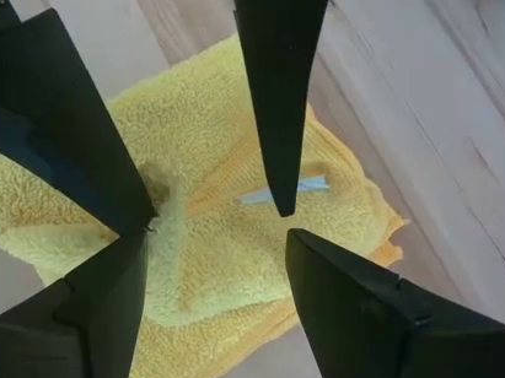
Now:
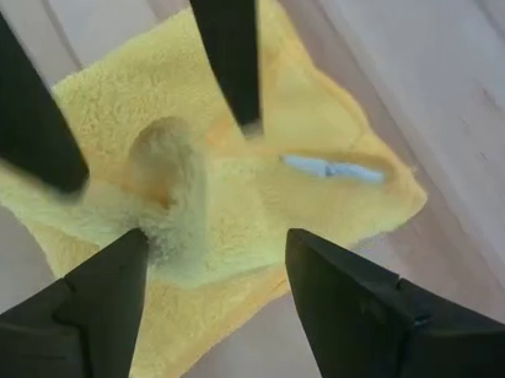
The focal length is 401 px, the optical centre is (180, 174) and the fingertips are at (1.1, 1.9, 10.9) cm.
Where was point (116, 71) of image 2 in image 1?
[126, 111]
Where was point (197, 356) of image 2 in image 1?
out of view
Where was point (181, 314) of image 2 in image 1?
[175, 352]
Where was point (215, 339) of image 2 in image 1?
out of view
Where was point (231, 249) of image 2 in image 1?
[212, 289]
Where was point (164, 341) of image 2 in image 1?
out of view
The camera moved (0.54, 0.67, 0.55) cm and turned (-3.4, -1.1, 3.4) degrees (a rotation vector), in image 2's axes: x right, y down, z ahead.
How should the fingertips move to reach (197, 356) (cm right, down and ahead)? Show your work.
Match in image 1: out of view, so can't triangulate
Depth ~ 16.7 cm
Right of the camera = (x - centre x) * depth / focal length = (197 - 180) * 16.7 / 401 = 0.7 cm
Down from the camera = (y - centre y) * depth / focal length = (356 - 174) * 16.7 / 401 = 7.6 cm
Offset = (right, down, depth) - fingertips = (0.7, 7.6, 16.7) - (1.1, 1.9, 10.9) = (-0.4, 5.7, 5.8) cm
Between the fingers? no
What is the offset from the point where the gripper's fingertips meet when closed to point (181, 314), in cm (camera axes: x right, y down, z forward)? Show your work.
Match in image 1: (175, 352)
Lens distortion: small, but there's too little parallax to triangulate reliably
Depth ~ 17.0 cm
Right of the camera = (x - centre x) * depth / focal length = (181 - 180) * 17.0 / 401 = 0.0 cm
Down from the camera = (y - centre y) * depth / focal length = (314 - 174) * 17.0 / 401 = 5.9 cm
Offset = (right, down, depth) - fingertips = (0.0, 5.9, 17.0) - (1.1, 1.9, 10.9) = (-1.1, 4.0, 6.1) cm
Between the fingers? no
